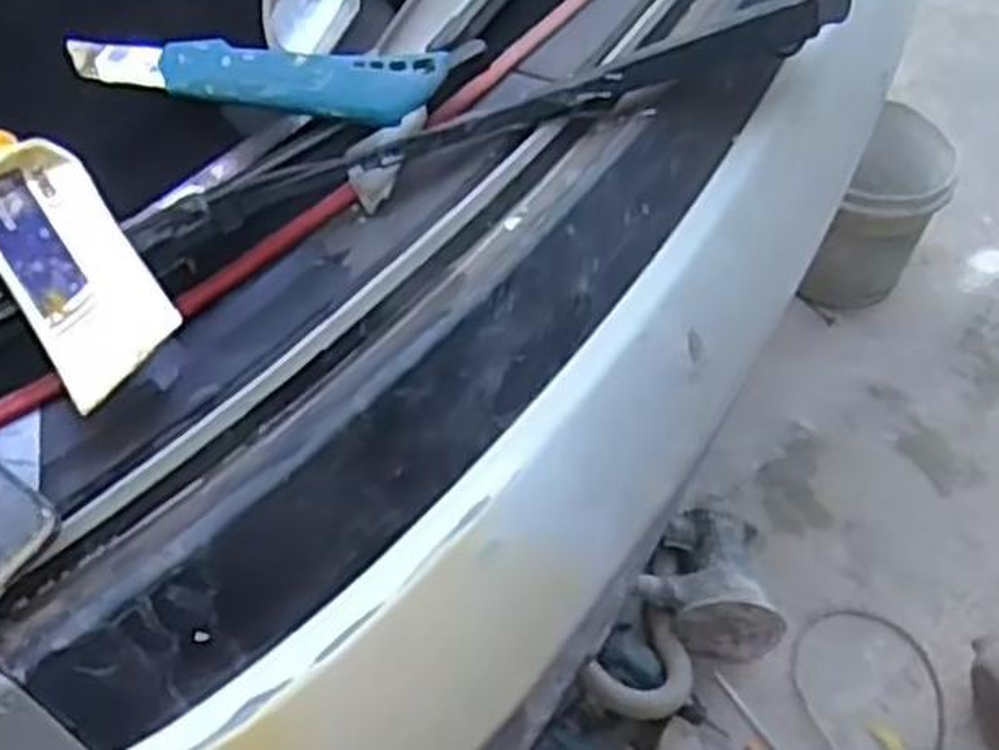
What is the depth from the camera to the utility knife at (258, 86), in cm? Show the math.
Opposite edges: (73, 70), (435, 91)
Physical span across the line of sight ≈ 18.2 cm
Span in the image = √((435 - 73)² + (91 - 70)²) = 363 px
Focal length ≈ 1110 px
Distance = focal length · physical span / span in the image = 1110 · 18.2 / 363 = 55.7 cm
